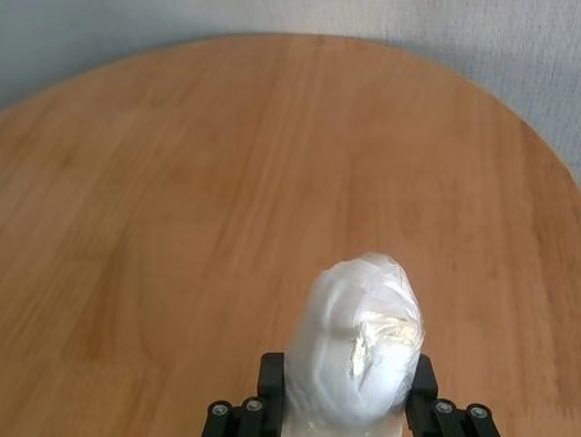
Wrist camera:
Depth-wise, the bag at (x=359, y=339) or the surface at (x=488, y=400): which comes first?
the bag at (x=359, y=339)
The surface at (x=78, y=274) and the surface at (x=91, y=436): which is further from the camera?
the surface at (x=78, y=274)
Could you estimate how far the surface at (x=130, y=79) is from the camera (centimeters)? Don't use digits.
fifty-one centimetres
What is the distance between the camera and the surface at (x=73, y=208) (centimeters)? Don't use digits.
thirty-nine centimetres
camera to the surface at (x=344, y=82) distance pls
Measure in centimeters. Don't use digits.
forty-two centimetres
Estimate depth: the surface at (x=95, y=192). Measure in centimeters. Don't use digits.
forty centimetres
Between the surface at (x=488, y=400) and the surface at (x=95, y=192), what's the distance (centimeters)? Don't use digits.
thirty-two centimetres
